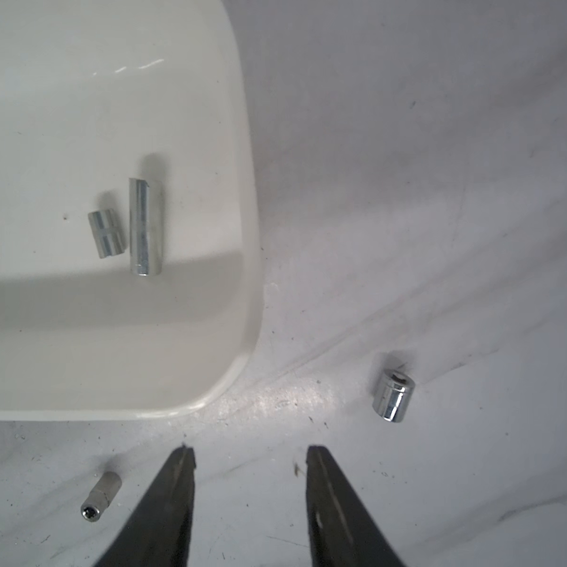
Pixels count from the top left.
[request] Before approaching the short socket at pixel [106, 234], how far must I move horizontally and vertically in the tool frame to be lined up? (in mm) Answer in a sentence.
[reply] The in-plane displacement from the gripper axis to the short socket at pixel [106, 234] amounts to 85 millimetres left and 29 millimetres up.
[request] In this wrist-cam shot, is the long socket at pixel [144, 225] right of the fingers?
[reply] no
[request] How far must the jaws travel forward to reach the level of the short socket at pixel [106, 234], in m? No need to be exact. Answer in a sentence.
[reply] For the fingertips to be even with the short socket at pixel [106, 234], the arm must advance 0.11 metres.
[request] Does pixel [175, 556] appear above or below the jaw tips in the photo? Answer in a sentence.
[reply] In the photo, pixel [175, 556] is below the jaw tips.
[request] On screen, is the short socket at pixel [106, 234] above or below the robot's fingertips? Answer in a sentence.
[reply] The short socket at pixel [106, 234] appears above the robot's fingertips in the shot.
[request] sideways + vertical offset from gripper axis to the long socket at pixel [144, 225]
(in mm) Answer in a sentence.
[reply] The alignment correction needed for the long socket at pixel [144, 225] in the gripper's frame is 59 millimetres left and 38 millimetres up.
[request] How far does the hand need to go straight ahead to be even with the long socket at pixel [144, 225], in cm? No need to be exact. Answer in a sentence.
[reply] Depth-wise, along the approach, the long socket at pixel [144, 225] lies in front of the fingers by 10 centimetres.
